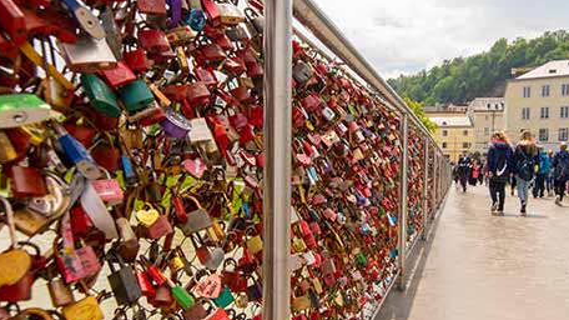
Operator: Which has more distance from the camera: the metal post at x=403, y=203 or the surface at x=256, y=119?
Robot: The metal post at x=403, y=203
Operator: What distance is the surface at x=86, y=86 from the camera at, in cm? No need to be exact.
Robot: Roughly 143 centimetres
Operator: Camera-to-surface at x=60, y=275 range, in cm? No need to be exact.
Robot: Roughly 142 centimetres
Operator: Estimate the distance from the camera to the surface at x=61, y=176. Answer in cm. No need to be exact.
Robot: Roughly 141 centimetres
Operator: Tell me how far it is between the surface at x=86, y=86 and the metal post at x=403, y=203. Answer in cm. No need to be exact.
Robot: Roughly 259 centimetres
